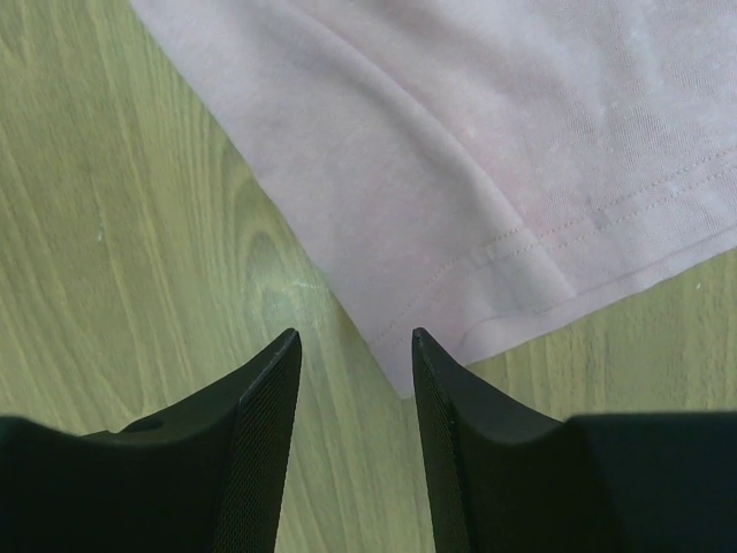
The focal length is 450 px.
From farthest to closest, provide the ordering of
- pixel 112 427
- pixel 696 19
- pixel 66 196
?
pixel 112 427 → pixel 66 196 → pixel 696 19

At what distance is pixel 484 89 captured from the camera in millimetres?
153

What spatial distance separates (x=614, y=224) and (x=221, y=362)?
0.16 m

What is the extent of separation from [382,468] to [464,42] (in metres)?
0.17

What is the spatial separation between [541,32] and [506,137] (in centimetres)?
3.4

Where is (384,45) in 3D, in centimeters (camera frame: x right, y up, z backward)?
(0.4, 7.9, -15.2)

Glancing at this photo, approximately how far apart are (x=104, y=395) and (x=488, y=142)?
0.643 feet

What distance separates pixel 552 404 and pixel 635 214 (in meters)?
0.08

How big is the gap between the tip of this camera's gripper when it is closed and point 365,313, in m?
0.03

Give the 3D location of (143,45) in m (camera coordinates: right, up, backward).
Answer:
(-0.082, 0.084, -0.161)

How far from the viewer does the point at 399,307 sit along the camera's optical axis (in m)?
0.18

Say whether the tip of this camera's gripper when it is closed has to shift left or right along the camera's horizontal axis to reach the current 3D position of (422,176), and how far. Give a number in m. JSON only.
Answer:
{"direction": "right", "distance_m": 0.024}

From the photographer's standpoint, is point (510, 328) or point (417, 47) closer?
point (417, 47)

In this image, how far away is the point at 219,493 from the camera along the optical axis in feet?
0.24

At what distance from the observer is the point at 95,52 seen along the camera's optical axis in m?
0.16

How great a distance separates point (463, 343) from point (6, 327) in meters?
0.20

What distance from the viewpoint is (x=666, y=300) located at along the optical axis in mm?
168

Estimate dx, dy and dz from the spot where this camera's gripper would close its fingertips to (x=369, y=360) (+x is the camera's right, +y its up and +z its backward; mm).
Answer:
(5, -14, -37)

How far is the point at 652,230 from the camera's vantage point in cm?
16.0

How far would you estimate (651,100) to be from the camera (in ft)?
0.49

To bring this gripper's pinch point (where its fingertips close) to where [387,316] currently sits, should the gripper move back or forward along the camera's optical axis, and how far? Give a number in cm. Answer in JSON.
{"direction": "forward", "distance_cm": 3.0}

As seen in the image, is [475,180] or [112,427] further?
[112,427]

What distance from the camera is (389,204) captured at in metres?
0.17

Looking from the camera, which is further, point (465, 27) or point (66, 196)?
point (66, 196)

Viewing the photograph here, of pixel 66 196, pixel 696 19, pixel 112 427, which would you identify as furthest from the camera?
pixel 112 427

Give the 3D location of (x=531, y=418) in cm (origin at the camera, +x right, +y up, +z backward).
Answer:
(2.7, -2.4, -7.6)

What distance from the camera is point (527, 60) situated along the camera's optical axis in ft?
0.49
